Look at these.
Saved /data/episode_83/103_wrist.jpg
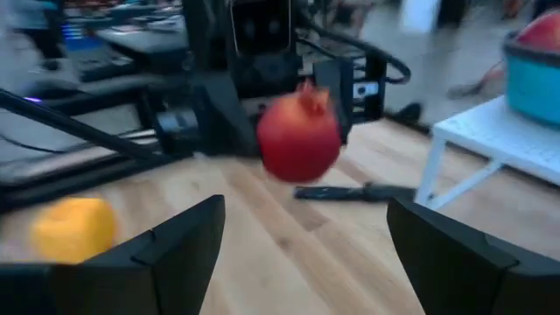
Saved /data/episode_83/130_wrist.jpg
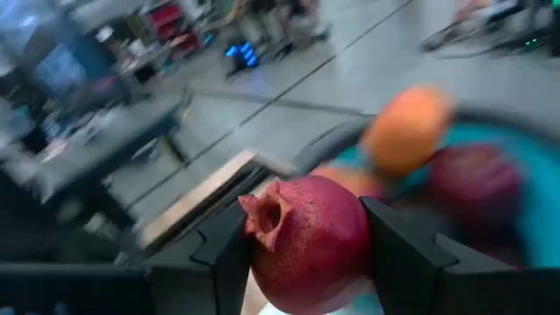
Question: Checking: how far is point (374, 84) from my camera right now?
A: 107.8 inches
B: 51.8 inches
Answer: A: 107.8 inches

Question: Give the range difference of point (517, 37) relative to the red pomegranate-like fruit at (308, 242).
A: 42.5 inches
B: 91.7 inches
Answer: B: 91.7 inches

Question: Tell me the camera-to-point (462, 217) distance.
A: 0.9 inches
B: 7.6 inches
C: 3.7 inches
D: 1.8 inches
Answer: B: 7.6 inches

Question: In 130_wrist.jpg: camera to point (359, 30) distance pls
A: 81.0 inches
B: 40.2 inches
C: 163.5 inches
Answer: C: 163.5 inches

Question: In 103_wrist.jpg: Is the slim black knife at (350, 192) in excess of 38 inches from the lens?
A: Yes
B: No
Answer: B: No

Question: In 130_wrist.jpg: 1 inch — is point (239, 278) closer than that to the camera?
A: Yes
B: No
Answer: B: No

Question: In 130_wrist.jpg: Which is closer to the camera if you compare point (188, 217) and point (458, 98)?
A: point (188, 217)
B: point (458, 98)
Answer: A: point (188, 217)

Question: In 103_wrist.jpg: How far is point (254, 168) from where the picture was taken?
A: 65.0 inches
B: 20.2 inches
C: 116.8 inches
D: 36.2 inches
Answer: B: 20.2 inches

